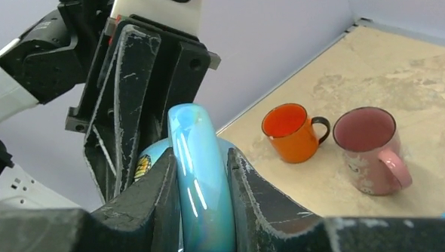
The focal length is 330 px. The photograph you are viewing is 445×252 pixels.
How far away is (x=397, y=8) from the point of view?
2.499 feet

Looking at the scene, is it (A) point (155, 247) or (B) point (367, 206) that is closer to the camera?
(A) point (155, 247)

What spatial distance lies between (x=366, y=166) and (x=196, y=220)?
431 mm

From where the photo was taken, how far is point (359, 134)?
0.483m

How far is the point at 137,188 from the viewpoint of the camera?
0.310 feet

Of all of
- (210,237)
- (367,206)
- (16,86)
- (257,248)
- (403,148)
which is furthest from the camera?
(403,148)

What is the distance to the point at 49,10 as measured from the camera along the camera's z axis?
609 mm

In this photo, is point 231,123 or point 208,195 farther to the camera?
point 231,123

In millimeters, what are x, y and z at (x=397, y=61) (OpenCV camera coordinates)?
(373, -138, 705)

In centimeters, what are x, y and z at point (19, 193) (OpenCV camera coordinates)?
(-27.9, 9.3, 43.8)

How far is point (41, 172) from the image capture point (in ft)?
2.473

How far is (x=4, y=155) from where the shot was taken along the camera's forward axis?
436 millimetres

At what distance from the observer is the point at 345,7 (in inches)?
35.02

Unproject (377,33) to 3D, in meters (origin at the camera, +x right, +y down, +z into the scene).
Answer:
(0.376, -0.225, 0.801)

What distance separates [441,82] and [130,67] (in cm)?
63.6

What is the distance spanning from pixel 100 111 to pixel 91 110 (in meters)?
0.024

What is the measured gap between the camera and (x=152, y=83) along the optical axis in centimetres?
19.7

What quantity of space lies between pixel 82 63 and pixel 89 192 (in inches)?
25.18

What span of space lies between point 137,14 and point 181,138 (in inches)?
4.03

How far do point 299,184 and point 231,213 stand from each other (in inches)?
20.82

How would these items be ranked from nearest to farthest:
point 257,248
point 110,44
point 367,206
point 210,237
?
point 257,248 → point 210,237 → point 110,44 → point 367,206

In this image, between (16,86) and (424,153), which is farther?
(424,153)

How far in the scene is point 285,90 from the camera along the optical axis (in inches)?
32.35
